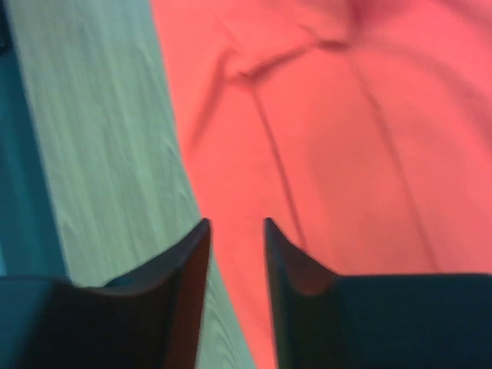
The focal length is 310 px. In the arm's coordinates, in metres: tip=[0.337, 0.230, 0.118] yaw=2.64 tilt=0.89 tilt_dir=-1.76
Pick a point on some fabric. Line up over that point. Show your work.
Fabric: pixel (334, 118)
Where the gripper would land: (286, 205)
Gap right in the image ≈ 0.036 m
Gap up in the image ≈ 0.064 m
Image right, in the arm's axes = (cos(yaw), sin(yaw)) = (cos(2.64), sin(2.64)) = (-0.877, 0.481)
Image up, in the arm's axes = (-sin(yaw), cos(yaw)) = (-0.481, -0.877)
Move = gap right × image right + gap up × image up = 0.036 × (-0.877, 0.481) + 0.064 × (-0.481, -0.877) = (-0.062, -0.039) m
New position = tip + move = (0.337, 0.230) + (-0.062, -0.039) = (0.275, 0.191) m
Distance to move = √((-0.062)² + (-0.039)²) = 0.073 m
Lined up to begin with (within 0.02 m)? 0.073 ≥ 0.02, so no
